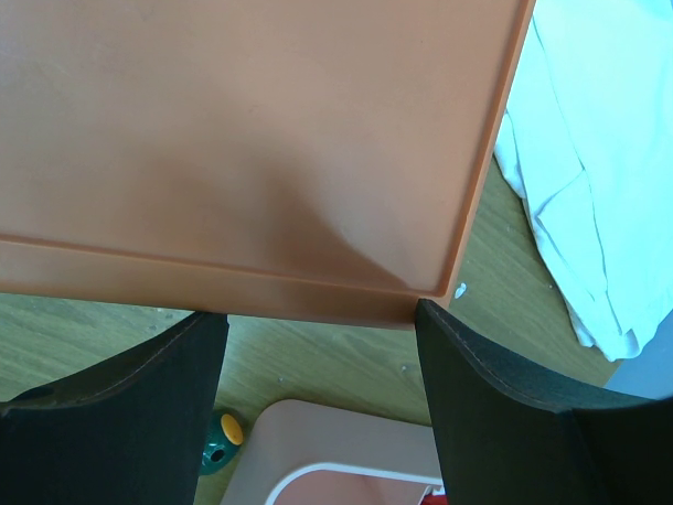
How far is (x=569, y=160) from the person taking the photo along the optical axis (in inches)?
12.75

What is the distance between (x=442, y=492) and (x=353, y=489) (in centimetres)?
6.8

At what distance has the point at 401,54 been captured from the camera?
12.9 centimetres

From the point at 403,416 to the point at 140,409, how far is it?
30.7cm

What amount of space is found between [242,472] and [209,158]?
9.68 inches

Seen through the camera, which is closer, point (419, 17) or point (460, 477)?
point (460, 477)

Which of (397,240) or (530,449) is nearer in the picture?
(530,449)

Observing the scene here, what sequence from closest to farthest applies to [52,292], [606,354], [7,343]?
[52,292]
[7,343]
[606,354]

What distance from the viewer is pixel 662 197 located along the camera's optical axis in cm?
35.9

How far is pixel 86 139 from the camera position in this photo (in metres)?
0.109

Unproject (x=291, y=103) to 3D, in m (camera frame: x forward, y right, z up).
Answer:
(0.122, -0.013, 0.042)

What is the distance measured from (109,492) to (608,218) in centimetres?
38.0

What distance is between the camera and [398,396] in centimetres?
34.9

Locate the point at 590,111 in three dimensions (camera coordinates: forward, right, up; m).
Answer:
(0.322, 0.191, 0.106)

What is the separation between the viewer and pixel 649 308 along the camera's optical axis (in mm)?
390

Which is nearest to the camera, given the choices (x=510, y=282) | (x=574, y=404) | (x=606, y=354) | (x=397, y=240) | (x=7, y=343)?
(x=574, y=404)

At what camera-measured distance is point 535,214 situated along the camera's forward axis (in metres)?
0.328

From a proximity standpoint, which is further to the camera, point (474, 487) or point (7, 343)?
point (7, 343)

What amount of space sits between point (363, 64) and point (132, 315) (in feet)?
0.702

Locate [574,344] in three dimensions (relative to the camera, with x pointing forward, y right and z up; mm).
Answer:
(404, 224, -87)

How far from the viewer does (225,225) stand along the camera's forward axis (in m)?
0.125

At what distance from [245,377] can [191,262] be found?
197 millimetres

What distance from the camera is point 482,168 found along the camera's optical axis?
0.147 m
